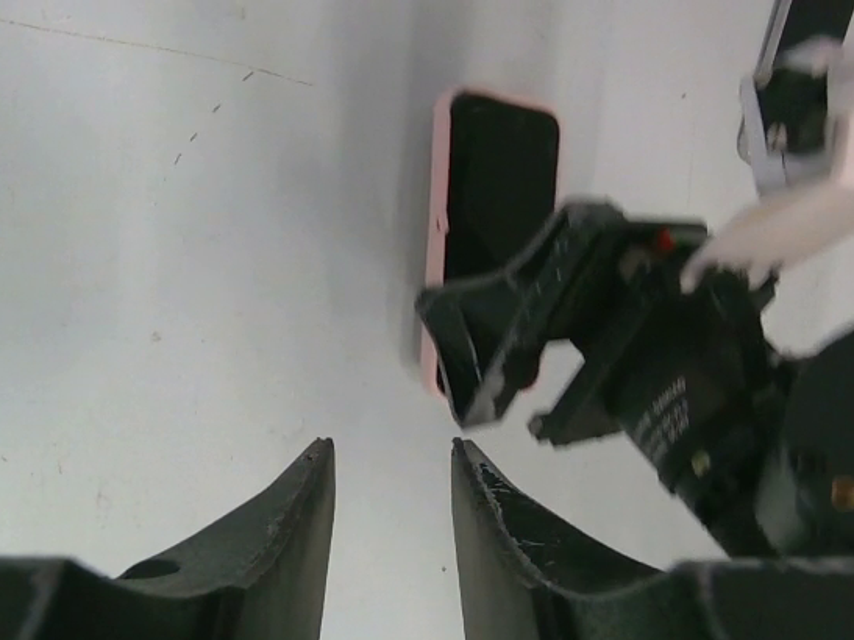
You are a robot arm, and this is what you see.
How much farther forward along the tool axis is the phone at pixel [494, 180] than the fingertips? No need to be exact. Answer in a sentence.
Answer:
In the pointing direction, the distance still to close between the jaws and the phone at pixel [494, 180] is 0.18 meters.
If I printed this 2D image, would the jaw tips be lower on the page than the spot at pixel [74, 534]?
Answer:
No.
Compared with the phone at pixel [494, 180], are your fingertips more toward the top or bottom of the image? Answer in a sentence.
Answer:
The fingertips are closer to the bottom edge than the phone at pixel [494, 180].
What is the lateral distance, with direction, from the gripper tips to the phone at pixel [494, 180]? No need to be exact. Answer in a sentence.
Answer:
With respect to the gripper tips, the lateral displacement of the phone at pixel [494, 180] is 0.05 meters right.
